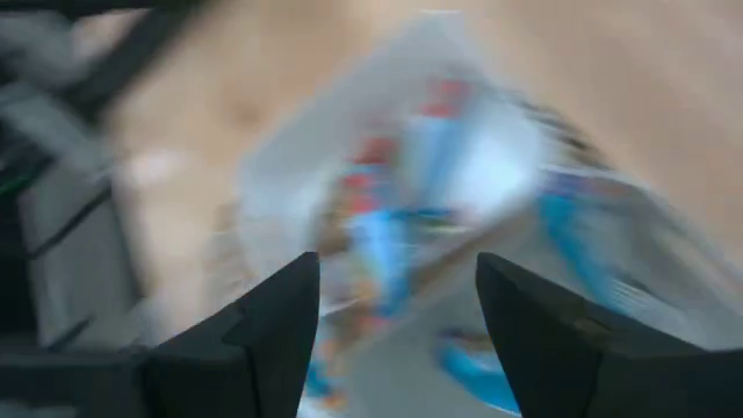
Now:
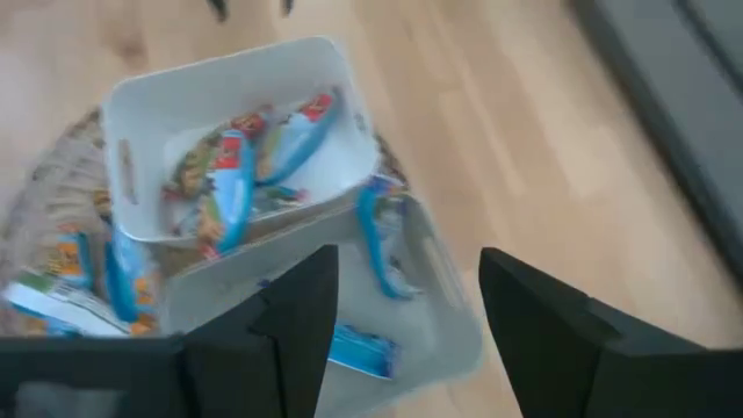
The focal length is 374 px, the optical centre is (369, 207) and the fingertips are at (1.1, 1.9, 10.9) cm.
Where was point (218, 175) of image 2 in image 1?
[360, 222]
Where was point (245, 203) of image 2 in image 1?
[396, 249]
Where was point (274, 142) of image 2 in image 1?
[406, 158]
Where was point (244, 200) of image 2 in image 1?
[394, 244]
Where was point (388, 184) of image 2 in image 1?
[578, 179]
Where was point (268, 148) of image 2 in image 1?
[403, 167]
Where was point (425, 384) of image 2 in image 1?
out of view
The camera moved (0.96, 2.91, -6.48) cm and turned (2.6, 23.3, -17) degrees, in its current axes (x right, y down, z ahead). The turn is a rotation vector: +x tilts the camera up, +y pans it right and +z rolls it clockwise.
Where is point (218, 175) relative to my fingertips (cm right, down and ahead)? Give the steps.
Same point in image 1: (360, 222)
Lens distortion: small
With the camera's turn undone = (360, 222) rotated by (-2.6, -23.3, 17) degrees = (192, 213)
Parallax in y = 213 - 175 = 38 px
Pixels from centre = 213 - 207 = 6 px
Depth = (focal length · move down - pixels from centre · move ahead) / parallax = (374 · 2.91 - 6 · (-6.48)) / 38 = (1088.34 - (-38.88)) / 38 = 1127.22 / 38 = 29.7 cm
Right of the camera = (x - centre x) · depth / focal length = (218 - 369) · 29.7 / 374 = -12.0 cm
Down from the camera = (y - centre y) · depth / focal length = (175 - 207) · 29.7 / 374 = -2.5 cm
Offset = (right, down, depth) - fingertips = (-12.0, -2.5, 29.7) - (1.1, 1.9, 10.9) = (-13.1, -4.4, 18.8) cm
Would closing now pinch that exact spot? no
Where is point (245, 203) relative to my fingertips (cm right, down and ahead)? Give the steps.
Same point in image 1: (396, 249)
Lens distortion: small
With the camera's turn undone = (396, 249) rotated by (-2.6, -23.3, 17) degrees = (223, 252)
Parallax in y = 252 - 203 = 49 px
Pixels from centre = 252 - 207 = 45 px
Depth = (focal length · move down - pixels from centre · move ahead) / parallax = (374 · 2.91 - 45 · (-6.48)) / 49 = (1088.34 - (-291.6)) / 49 = 1379.94 / 49 = 28.2 cm
Right of the camera = (x - centre x) · depth / focal length = (245 - 369) · 28.2 / 374 = -9.3 cm
Down from the camera = (y - centre y) · depth / focal length = (203 - 207) · 28.2 / 374 = -0.3 cm
Offset = (right, down, depth) - fingertips = (-9.3, -0.3, 28.2) - (1.1, 1.9, 10.9) = (-10.4, -2.2, 17.3) cm
Would closing now pinch that exact spot? no
